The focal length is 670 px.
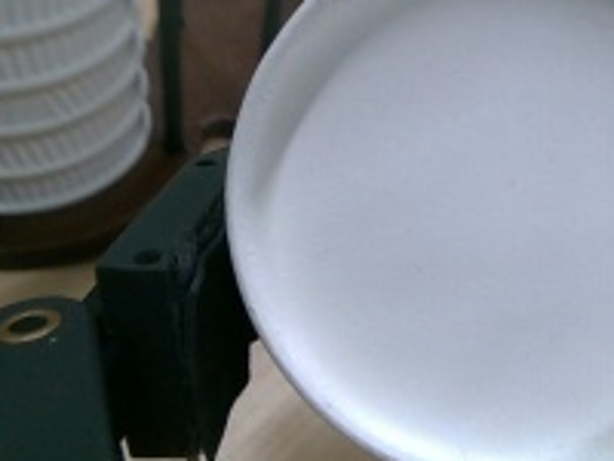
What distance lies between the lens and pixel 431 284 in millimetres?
79

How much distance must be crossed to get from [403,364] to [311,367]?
0.011 m

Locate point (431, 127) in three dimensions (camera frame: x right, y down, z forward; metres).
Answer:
(0.015, -0.013, 0.080)

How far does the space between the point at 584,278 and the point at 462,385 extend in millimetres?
19

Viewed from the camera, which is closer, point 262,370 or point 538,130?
point 538,130

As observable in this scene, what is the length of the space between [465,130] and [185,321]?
0.129ft

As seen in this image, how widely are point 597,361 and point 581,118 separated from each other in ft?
0.094

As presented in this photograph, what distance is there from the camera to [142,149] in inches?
9.65

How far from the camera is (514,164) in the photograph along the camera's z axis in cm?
7.8

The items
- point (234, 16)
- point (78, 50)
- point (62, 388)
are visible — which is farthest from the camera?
point (234, 16)

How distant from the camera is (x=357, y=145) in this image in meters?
0.082

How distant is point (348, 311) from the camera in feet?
0.265

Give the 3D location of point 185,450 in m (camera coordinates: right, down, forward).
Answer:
(-0.014, 0.026, 0.084)

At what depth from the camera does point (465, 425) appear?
0.076 metres

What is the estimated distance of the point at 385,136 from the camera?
8.1 centimetres

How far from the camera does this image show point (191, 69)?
27.6 centimetres

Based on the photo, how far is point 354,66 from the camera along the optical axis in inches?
3.19

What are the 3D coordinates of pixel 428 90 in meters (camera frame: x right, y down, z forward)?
(0.015, -0.017, 0.080)

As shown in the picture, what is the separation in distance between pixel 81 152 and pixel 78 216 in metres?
0.023

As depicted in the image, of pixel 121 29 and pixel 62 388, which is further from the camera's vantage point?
pixel 121 29

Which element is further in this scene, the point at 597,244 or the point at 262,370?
the point at 262,370

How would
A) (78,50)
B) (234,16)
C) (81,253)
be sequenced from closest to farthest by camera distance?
(78,50) < (81,253) < (234,16)

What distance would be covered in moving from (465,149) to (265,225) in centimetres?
2.6
